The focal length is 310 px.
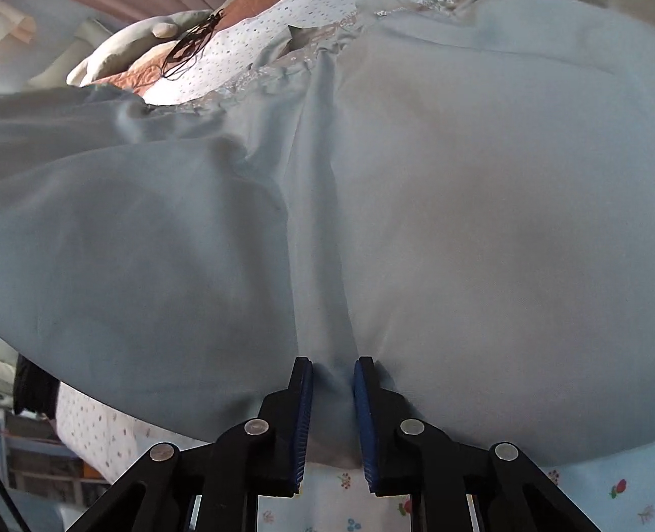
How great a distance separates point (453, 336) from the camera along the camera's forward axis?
91mm

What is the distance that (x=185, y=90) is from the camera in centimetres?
58.5

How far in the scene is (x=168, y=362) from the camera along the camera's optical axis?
115 mm

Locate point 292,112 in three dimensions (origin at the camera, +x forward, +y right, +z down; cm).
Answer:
(21.2, -2.6, -11.5)

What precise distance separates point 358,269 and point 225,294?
6.1cm

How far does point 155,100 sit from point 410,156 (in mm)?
839

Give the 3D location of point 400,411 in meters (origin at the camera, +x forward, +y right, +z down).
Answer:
(0.080, 0.021, 0.041)

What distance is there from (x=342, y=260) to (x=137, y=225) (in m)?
0.106

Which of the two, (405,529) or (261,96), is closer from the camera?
(405,529)

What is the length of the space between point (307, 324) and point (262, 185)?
0.092 meters

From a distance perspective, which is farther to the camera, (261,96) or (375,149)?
(261,96)

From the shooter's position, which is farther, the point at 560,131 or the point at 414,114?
the point at 414,114

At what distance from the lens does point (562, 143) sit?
3.32 inches

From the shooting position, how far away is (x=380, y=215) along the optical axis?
12.1 cm

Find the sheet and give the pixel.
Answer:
[631,486]

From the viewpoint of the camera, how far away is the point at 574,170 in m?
0.079

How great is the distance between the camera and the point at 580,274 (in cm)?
6.9

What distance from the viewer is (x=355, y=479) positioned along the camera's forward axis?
9.5 cm
